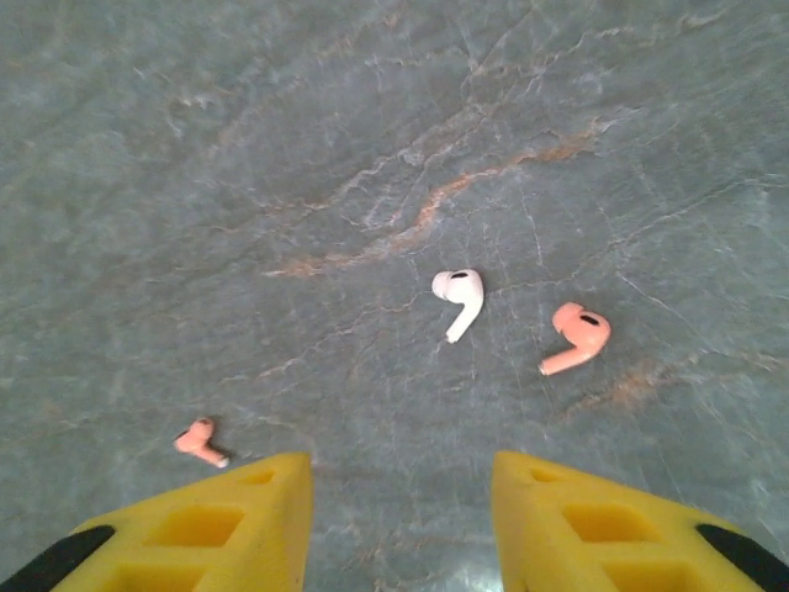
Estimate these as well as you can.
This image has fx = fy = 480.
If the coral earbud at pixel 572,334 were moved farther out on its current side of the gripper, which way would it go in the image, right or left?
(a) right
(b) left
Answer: (a) right
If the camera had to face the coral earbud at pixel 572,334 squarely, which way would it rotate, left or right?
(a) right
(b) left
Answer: (a) right
